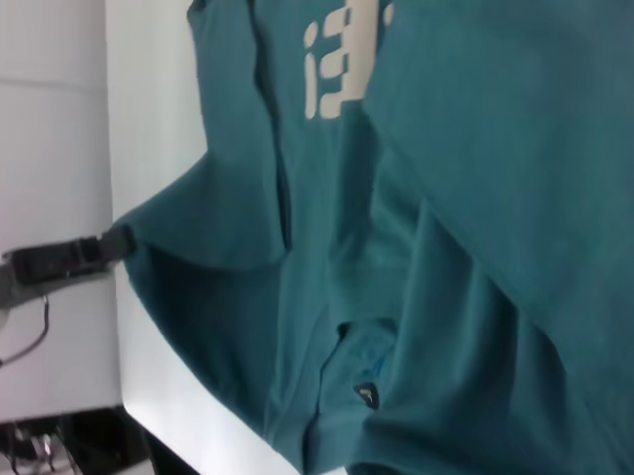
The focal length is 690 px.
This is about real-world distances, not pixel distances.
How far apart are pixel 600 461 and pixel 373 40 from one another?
0.21 metres

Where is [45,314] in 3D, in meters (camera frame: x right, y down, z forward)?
(-0.311, 0.089, 0.815)

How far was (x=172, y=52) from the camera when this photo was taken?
0.62 m

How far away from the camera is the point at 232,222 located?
0.47 metres

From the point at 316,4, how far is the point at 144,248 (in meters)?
0.20

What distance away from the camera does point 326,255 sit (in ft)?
1.20

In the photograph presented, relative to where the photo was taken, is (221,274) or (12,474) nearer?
(221,274)

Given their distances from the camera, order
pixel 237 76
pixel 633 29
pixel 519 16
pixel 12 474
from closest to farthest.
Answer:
1. pixel 633 29
2. pixel 519 16
3. pixel 237 76
4. pixel 12 474

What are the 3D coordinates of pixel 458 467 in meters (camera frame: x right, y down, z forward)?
(0.052, 0.085, 0.254)

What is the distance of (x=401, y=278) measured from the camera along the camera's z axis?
32.7 cm

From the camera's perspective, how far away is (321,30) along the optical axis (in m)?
0.38

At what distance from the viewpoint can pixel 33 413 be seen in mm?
822

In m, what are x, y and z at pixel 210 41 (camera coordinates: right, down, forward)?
(-0.075, -0.138, 0.499)

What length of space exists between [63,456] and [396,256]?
1500 mm

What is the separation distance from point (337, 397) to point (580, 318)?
18.1 centimetres

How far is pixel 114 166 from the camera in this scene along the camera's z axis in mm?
836

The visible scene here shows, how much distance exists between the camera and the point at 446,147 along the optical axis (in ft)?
0.90

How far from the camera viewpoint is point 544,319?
243 mm

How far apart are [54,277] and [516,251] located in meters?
0.34

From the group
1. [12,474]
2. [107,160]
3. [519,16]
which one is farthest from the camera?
[12,474]

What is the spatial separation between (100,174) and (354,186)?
63.8 cm

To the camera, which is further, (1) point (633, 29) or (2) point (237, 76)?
(2) point (237, 76)

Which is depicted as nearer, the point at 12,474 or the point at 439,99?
the point at 439,99
